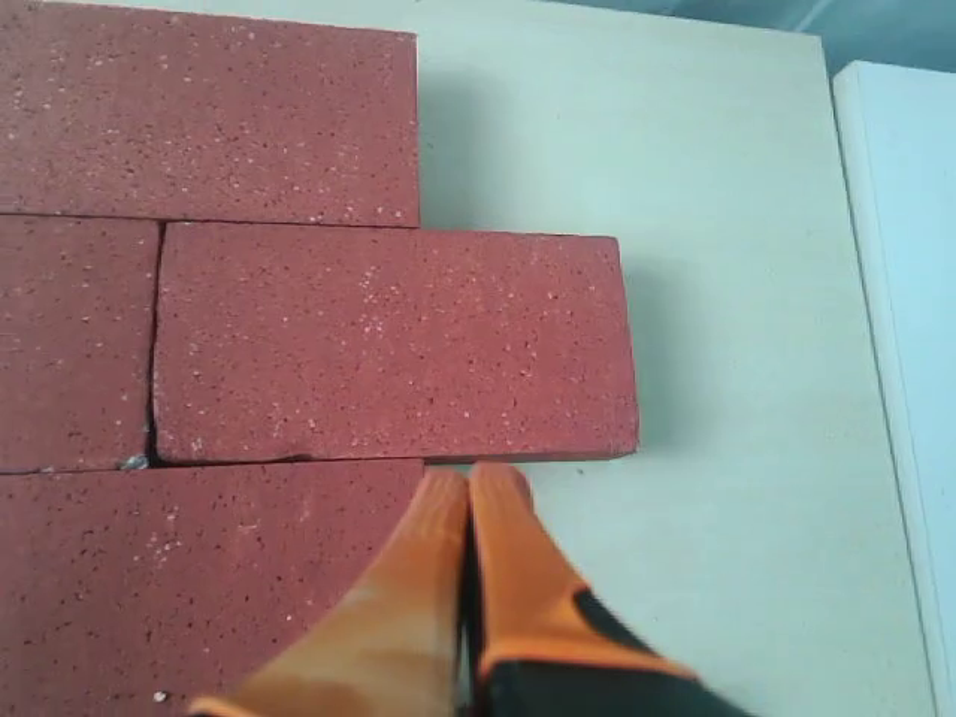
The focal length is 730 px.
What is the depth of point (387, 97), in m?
0.397
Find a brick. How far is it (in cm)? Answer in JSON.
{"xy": [320, 342], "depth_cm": 35.8}
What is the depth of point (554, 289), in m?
0.387
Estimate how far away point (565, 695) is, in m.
0.061
